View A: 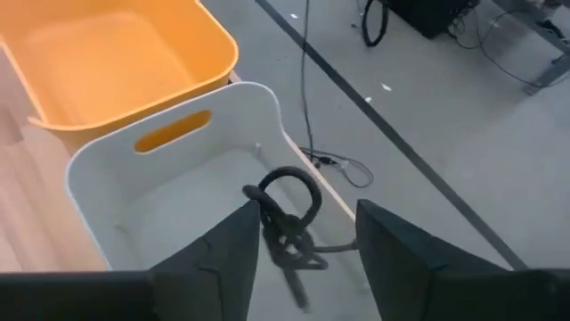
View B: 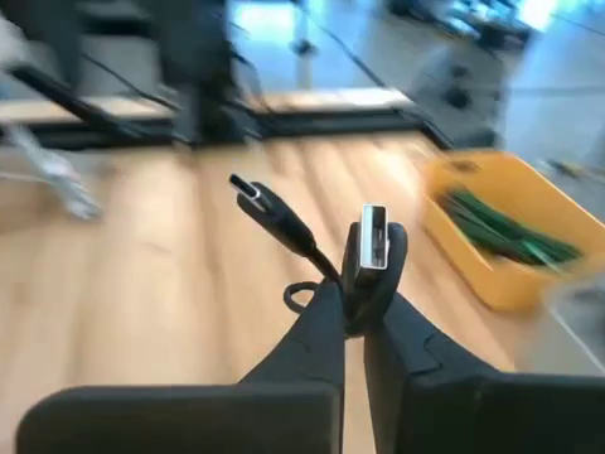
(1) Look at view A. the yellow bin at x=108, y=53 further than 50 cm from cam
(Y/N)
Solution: N.
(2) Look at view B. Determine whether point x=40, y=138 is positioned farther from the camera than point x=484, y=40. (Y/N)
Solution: N.
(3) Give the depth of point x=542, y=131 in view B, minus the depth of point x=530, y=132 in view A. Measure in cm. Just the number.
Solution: 99
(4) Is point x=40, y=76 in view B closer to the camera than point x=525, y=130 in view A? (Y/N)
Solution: Y.
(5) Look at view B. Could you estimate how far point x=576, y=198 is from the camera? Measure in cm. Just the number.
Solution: 215
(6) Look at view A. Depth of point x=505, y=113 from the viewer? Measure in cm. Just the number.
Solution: 180
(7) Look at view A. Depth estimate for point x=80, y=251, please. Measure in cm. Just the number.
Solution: 20
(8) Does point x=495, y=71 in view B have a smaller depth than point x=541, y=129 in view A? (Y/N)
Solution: N.
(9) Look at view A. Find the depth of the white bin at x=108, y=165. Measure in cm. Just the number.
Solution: 18
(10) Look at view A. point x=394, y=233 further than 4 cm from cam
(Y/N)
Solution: Y.
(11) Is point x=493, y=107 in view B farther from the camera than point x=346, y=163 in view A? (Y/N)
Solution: Y.
